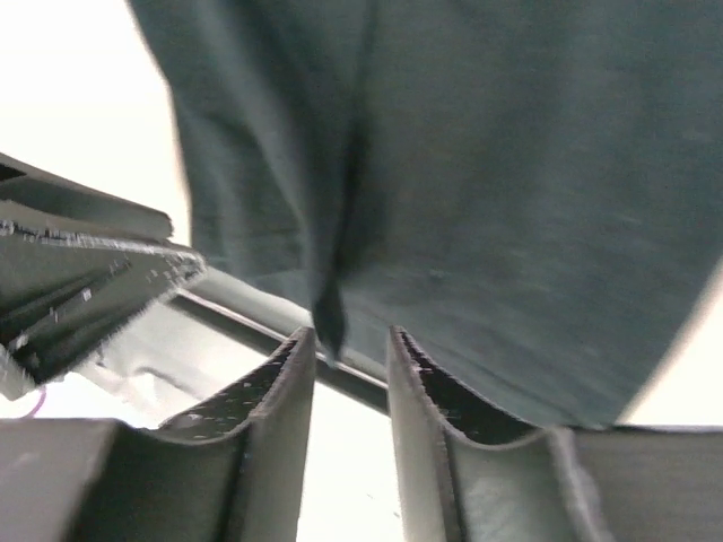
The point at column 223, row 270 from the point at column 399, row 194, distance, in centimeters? 11.0 cm
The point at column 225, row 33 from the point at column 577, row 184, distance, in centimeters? 14.8 cm
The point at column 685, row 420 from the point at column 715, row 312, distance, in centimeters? 4.4 cm
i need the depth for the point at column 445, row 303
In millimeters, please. 180 mm
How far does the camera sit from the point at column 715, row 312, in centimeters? 14.1 cm
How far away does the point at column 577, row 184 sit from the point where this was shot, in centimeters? 14.3 cm
